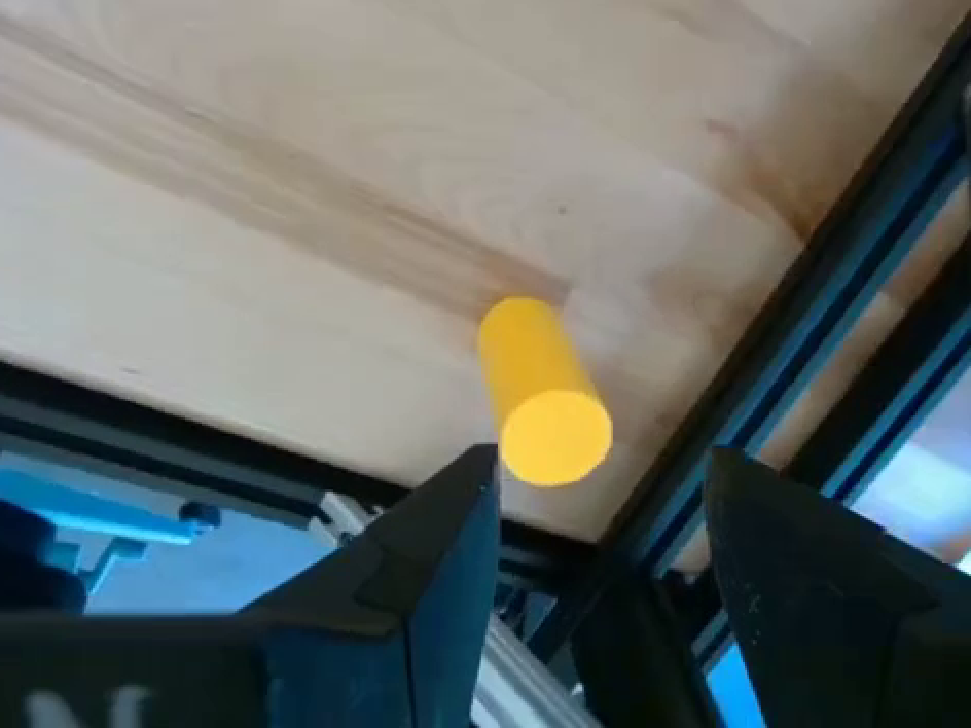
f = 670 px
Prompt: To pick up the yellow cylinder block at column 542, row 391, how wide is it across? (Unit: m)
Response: 0.026 meters

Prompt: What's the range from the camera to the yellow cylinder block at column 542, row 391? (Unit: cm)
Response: 17.0 centimeters

